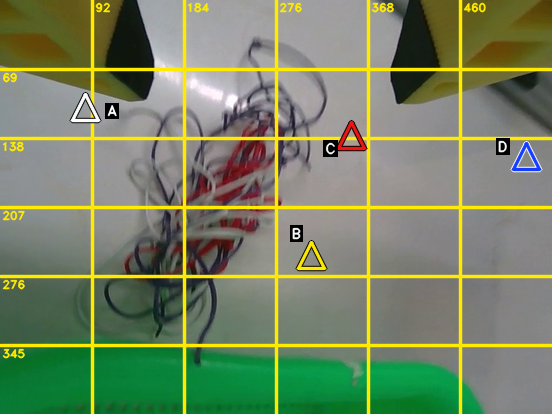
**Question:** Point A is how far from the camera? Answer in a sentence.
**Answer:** It's about 17.8 centimetres away.

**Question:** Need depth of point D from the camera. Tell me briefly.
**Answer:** Around 42.2 centimetres.

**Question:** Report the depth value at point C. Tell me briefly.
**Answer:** 27.2 centimetres, roughly.

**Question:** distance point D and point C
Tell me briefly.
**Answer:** Around 29.5 centimetres, point to point.

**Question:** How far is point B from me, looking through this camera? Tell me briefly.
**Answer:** About 24.5 centimetres from the camera.

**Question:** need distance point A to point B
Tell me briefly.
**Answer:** ~16.8 centimetres

